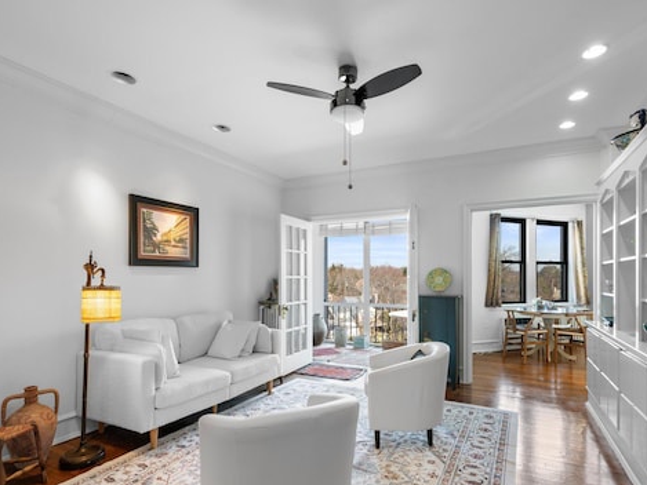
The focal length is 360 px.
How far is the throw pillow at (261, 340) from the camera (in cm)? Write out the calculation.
Endpoints: (263, 324), (263, 353)
Physical size ≈ 34.2 cm
Apparent size = 353 − 324 = 29 px
Distance from the camera = focal length × physical size ÷ apparent size = 360 × 34.2 ÷ 29 = 424.6 cm
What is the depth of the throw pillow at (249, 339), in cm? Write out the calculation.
Endpoints: (257, 322), (245, 356)
Physical size ≈ 42.0 cm
Apparent size = √((257 − 245)² + (356 − 322)²) = 36 px
Distance from the camera = focal length × physical size ÷ apparent size = 360 × 42.0 ÷ 36 = 420.0 cm
